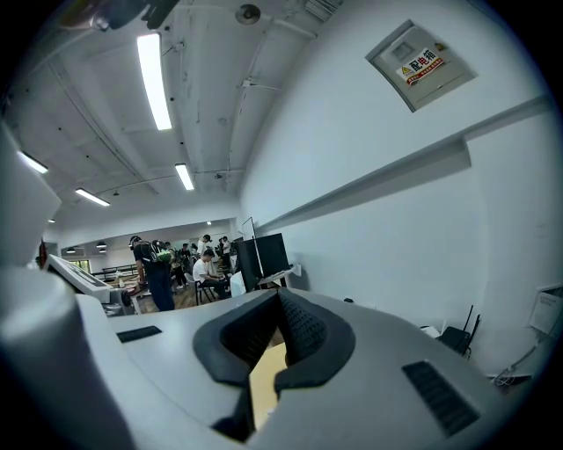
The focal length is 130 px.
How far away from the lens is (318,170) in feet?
3.715

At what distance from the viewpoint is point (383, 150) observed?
24.13 inches

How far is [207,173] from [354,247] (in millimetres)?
3731

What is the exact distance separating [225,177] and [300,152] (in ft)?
10.366

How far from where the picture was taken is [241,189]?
13.061 feet

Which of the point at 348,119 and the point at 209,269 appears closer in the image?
the point at 348,119

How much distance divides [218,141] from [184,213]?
2.714 m

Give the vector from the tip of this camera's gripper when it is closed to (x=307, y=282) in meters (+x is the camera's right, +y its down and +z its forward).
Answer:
(0.391, 0.828, 1.680)

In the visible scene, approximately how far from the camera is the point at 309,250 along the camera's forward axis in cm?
167.0

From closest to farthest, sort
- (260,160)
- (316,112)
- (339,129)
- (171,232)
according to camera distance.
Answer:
(339,129) → (316,112) → (260,160) → (171,232)

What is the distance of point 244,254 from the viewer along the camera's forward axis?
119.8 centimetres

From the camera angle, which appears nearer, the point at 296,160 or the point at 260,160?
the point at 296,160

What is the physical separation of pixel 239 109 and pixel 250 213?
7.599 ft

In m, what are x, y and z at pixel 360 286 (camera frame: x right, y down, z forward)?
(0.722, 0.597, 1.030)

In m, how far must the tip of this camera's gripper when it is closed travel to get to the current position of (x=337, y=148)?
1.097

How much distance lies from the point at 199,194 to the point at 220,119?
2.930m

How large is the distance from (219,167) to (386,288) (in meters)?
3.995

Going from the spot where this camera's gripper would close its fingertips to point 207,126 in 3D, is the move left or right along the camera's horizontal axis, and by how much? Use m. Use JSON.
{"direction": "left", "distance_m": 1.319}

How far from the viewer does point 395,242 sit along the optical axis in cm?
74.4

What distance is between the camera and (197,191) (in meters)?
4.051

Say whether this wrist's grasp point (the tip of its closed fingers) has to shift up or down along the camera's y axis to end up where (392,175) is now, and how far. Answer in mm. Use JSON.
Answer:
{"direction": "up", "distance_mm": 360}

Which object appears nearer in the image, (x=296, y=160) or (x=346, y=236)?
(x=346, y=236)

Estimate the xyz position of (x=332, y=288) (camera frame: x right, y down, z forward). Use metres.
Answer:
(0.583, 0.767, 1.358)

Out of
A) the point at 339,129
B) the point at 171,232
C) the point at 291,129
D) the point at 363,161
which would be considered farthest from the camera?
the point at 171,232

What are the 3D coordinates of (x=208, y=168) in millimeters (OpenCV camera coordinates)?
(-1936, -1417, 3150)

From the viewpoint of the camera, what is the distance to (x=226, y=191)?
14.340 ft

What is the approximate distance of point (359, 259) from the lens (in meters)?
1.028
